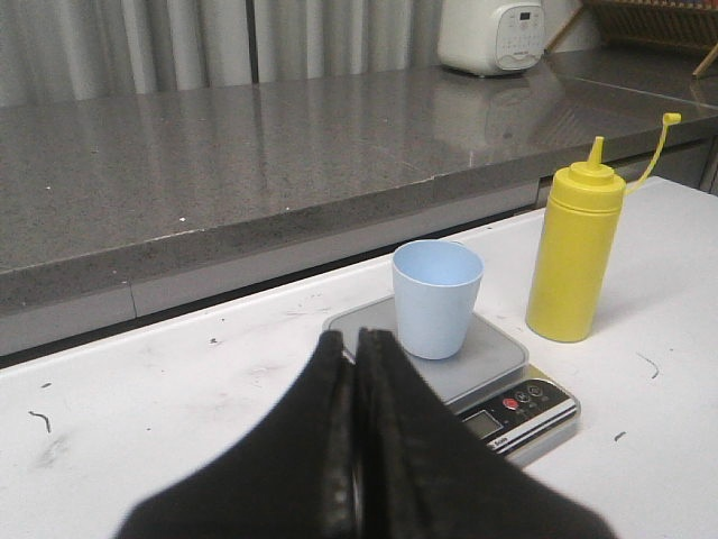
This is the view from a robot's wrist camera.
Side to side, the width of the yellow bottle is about 6.2 cm.
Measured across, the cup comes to 6.4 cm.
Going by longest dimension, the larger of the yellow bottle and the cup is the yellow bottle.
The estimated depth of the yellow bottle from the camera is 49.5 cm.
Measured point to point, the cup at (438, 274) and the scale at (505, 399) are 11.7 cm apart.
